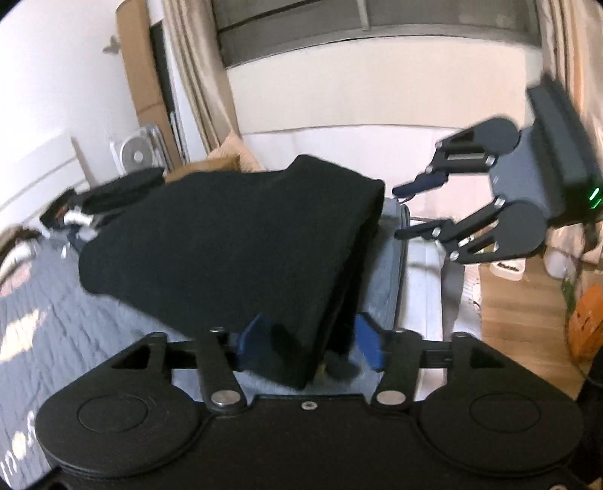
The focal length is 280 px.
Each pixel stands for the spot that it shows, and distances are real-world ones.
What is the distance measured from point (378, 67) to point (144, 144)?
4.648ft

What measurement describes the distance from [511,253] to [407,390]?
0.136 m

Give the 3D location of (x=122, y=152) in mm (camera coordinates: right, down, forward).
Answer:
(-1115, -570, 1320)

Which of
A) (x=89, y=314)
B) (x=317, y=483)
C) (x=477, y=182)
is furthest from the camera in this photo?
(x=477, y=182)

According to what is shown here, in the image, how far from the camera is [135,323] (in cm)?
40.2

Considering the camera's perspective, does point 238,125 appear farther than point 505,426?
Yes

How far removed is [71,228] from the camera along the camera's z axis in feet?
2.213

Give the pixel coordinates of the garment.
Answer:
(234, 241)

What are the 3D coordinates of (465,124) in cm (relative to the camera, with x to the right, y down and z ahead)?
(59.6, -48.0, 89.1)

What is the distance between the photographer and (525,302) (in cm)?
81.6

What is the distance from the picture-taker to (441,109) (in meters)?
0.902

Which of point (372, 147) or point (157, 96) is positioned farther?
point (157, 96)

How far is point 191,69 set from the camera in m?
1.142

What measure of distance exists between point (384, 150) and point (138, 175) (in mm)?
937

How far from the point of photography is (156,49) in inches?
48.80

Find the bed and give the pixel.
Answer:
(49, 332)

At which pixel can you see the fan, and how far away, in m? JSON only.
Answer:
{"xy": [134, 155], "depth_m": 1.401}

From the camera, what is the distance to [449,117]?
0.908 m

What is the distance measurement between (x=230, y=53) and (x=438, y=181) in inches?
58.62

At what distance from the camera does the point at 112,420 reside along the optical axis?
4.2 centimetres
